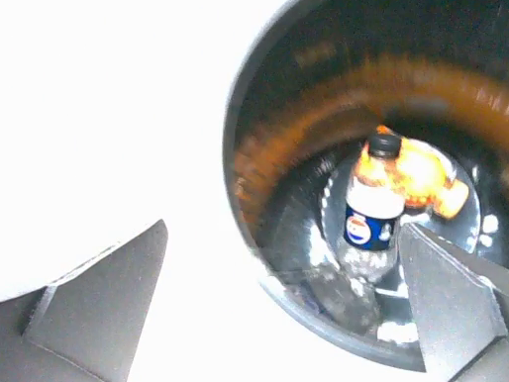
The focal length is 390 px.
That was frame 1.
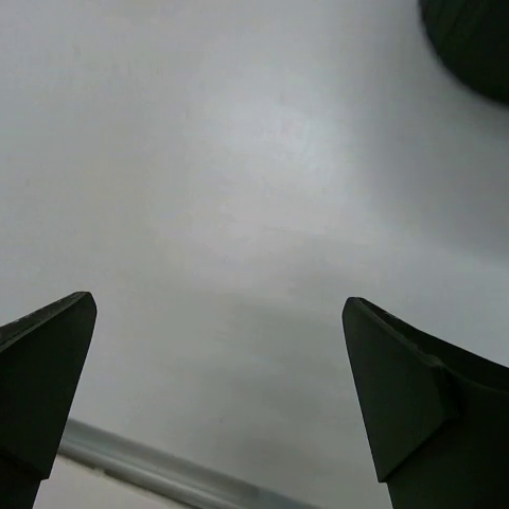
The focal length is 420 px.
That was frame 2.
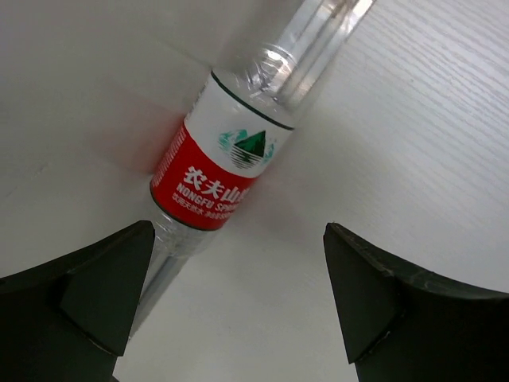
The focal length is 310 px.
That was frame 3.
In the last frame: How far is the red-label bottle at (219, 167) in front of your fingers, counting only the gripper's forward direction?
~5.1 cm.

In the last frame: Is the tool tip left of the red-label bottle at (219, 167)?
No.

